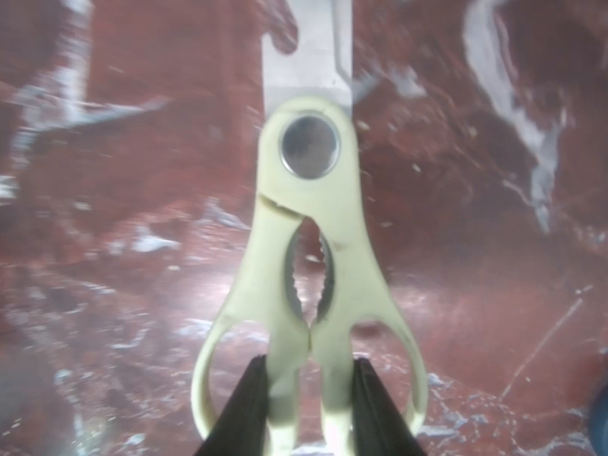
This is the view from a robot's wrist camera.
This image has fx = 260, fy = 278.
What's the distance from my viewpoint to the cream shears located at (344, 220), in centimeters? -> 7.0
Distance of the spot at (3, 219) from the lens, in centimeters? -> 14.8
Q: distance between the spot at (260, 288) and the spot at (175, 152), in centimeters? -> 8.3
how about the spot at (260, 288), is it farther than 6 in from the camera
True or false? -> False
